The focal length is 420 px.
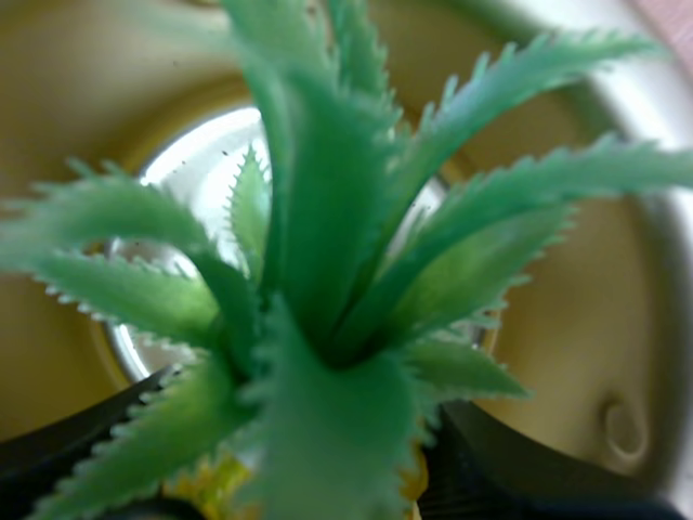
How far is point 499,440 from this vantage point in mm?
72

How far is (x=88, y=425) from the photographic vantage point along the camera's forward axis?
0.234ft

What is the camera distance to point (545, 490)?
0.179 ft

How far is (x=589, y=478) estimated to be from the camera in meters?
0.06
